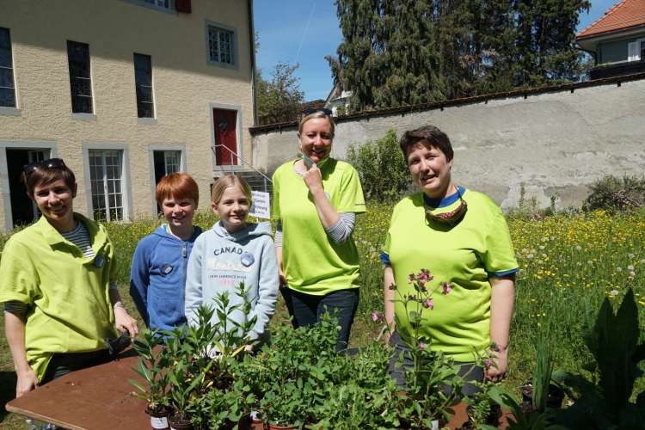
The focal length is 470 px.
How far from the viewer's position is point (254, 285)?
2.25m

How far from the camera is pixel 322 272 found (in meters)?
2.49

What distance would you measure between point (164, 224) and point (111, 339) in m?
0.70

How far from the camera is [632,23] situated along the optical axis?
18844 mm

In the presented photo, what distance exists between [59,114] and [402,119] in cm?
951

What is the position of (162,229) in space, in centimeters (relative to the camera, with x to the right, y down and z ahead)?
(-92, 8, 269)

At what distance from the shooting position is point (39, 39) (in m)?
12.0

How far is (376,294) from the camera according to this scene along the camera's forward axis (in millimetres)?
4828

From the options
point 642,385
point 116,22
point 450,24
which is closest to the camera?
point 642,385

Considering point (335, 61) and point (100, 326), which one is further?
point (335, 61)

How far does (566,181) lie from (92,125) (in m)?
12.7

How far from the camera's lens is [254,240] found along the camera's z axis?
2.32 m

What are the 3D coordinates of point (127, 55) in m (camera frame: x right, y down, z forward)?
(-5.79, -4.74, 13.98)

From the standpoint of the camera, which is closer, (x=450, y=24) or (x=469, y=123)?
(x=469, y=123)

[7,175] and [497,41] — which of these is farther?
[497,41]

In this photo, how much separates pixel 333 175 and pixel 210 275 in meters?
0.84

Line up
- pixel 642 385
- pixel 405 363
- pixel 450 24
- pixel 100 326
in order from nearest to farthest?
pixel 405 363
pixel 100 326
pixel 642 385
pixel 450 24

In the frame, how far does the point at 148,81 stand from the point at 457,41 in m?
20.4

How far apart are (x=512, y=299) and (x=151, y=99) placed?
1491 centimetres

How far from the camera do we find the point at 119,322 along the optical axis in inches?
96.7

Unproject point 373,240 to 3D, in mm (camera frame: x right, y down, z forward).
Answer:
(745, 369, 6848)

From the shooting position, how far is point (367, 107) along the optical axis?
27203 millimetres

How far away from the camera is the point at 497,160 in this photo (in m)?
12.5
